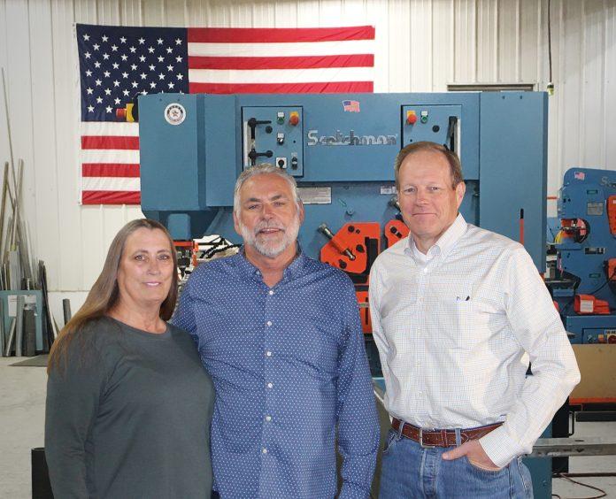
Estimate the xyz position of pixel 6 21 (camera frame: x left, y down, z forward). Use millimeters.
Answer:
(3850, -2911, 6973)

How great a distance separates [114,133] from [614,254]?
5739 mm

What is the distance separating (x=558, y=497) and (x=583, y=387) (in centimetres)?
175

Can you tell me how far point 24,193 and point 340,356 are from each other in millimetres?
6760

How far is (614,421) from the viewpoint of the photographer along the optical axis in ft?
15.4

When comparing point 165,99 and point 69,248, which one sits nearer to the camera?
point 165,99

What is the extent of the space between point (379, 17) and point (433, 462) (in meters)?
6.46

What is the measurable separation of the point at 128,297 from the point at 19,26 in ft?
23.0

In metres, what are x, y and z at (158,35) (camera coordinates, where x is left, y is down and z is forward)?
(1.82, -2.61, 6.68)

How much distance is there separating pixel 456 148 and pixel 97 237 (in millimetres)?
5487

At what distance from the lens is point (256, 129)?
2.90m

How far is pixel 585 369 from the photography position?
471 cm

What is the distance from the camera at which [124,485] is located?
4.36 feet

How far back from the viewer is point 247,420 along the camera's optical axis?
4.75 ft

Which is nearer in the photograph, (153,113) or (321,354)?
(321,354)

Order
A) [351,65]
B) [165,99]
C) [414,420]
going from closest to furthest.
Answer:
[414,420] < [165,99] < [351,65]

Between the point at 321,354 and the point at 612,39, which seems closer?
the point at 321,354

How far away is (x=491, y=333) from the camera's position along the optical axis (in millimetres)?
1453

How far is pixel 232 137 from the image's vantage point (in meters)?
2.88

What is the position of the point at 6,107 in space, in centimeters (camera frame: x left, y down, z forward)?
(387, -183, 702)

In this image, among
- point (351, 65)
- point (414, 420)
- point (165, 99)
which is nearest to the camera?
point (414, 420)

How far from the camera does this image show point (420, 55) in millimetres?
6922

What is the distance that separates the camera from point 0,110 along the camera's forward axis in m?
7.04
